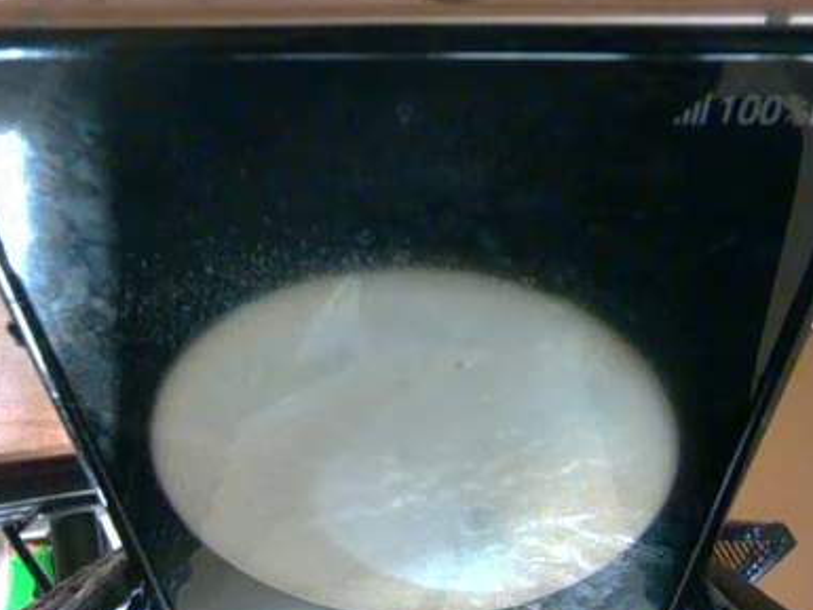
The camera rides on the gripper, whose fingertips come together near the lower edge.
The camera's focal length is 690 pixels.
The three-part move needed to put the fingertips on the phone at (408, 218) is 0.1 centimetres left, 5.7 centimetres up and 1.5 centimetres back.
